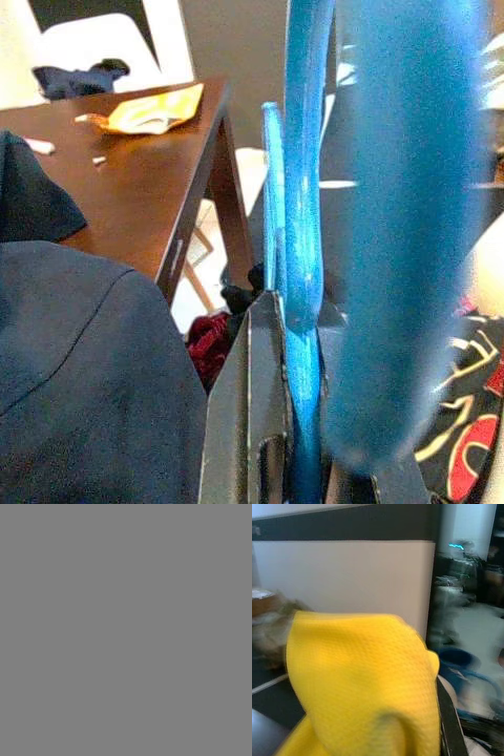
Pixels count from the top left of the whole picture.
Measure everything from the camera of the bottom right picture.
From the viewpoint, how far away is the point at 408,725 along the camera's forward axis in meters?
0.06

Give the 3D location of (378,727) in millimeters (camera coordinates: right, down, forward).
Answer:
(0, 27, 60)

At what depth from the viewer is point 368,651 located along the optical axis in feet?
0.20

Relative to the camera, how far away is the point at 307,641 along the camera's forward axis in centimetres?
7.2

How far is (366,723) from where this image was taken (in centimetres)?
6.0

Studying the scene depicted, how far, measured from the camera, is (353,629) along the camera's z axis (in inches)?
2.60

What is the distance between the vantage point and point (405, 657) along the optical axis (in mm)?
63

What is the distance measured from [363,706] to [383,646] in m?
0.02

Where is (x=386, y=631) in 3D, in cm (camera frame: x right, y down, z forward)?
(0.3, 0.0, 6.5)

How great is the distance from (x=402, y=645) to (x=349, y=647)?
0.02 m

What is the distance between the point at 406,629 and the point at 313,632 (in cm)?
3.0

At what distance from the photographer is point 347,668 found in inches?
2.53

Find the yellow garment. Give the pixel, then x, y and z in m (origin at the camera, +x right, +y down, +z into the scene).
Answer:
[360, 677], at (-0.005, 0.014, 0.062)

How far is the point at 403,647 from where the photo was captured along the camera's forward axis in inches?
2.49
